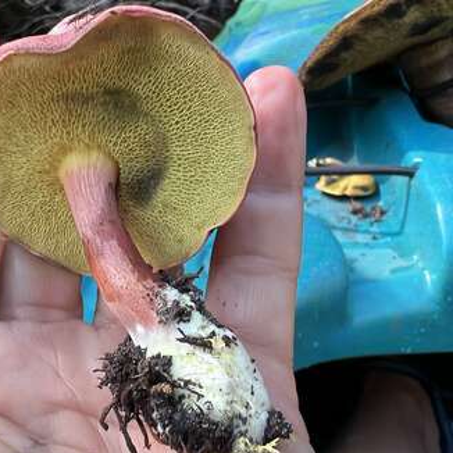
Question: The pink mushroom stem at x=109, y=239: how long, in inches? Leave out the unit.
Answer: 1.6

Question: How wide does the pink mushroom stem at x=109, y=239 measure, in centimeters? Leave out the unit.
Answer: 1.0

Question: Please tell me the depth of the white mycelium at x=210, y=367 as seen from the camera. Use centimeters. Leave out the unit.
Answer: 22.3

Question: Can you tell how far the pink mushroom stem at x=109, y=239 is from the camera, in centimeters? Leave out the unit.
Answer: 24.4

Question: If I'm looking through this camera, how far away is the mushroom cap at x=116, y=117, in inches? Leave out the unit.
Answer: 9.7

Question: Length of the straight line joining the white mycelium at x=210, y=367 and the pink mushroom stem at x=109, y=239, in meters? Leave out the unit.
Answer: 0.039

